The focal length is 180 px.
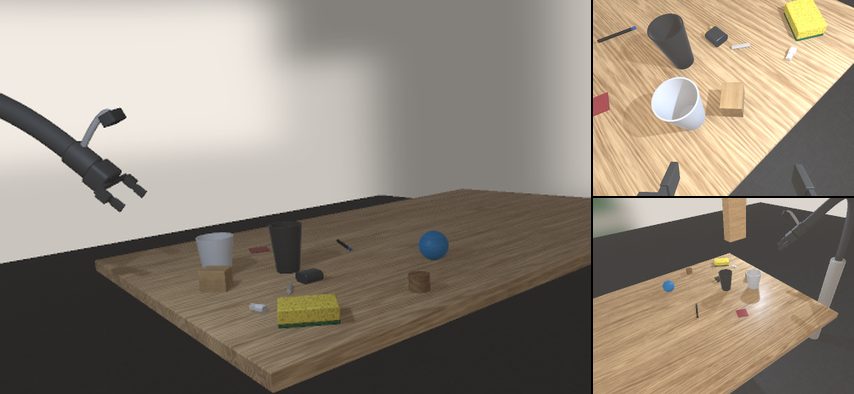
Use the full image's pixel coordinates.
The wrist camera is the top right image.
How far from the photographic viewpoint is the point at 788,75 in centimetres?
39.5

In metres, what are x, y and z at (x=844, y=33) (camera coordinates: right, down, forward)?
(0.286, -0.151, 0.422)

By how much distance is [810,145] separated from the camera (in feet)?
3.269

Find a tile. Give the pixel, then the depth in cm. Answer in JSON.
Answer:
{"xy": [598, 104], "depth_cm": 43.7}

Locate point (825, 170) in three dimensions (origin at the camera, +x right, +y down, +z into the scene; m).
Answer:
(0.546, 0.391, 0.928)

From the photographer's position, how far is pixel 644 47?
0.505 meters

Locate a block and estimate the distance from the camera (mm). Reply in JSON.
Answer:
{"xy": [732, 99], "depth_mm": 341}

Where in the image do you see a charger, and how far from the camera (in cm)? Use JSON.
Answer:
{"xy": [715, 36], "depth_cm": 45.2}

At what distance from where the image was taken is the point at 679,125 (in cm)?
31.7

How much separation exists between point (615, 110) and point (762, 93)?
34.0 cm

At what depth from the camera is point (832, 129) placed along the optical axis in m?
1.016

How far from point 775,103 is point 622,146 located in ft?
1.099

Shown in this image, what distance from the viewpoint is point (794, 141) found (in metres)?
1.022

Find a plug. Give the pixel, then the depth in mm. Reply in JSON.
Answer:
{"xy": [791, 53], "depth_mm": 406}

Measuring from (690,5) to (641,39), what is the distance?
17.4 cm

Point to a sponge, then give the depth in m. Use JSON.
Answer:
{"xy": [804, 19], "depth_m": 0.419}

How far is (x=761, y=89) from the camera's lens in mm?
391

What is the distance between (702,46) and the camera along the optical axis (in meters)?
0.473

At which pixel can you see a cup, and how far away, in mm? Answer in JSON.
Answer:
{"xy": [679, 103], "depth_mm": 376}

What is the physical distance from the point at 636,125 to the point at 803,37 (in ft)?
1.419
